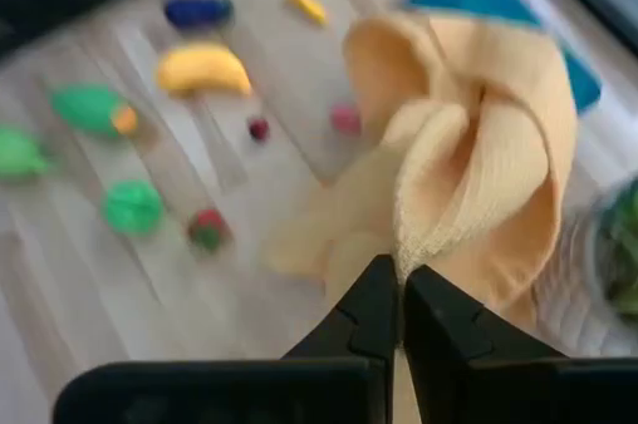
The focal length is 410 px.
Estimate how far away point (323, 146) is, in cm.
41.7
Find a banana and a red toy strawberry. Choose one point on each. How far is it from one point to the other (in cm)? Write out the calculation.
Banana: at (200, 65), depth: about 41.7 cm
Red toy strawberry: at (209, 233), depth: about 37.1 cm
Offset across the image: about 17.1 cm
Depth offset = 41.7 - 37.1 = 4.6 cm
Distance = sqrt(offset across the image^2 + depth offset^2) = sqrt(17.1^2 + 4.6^2) = 17.7 cm
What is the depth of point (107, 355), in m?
0.365
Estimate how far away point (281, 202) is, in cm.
40.1
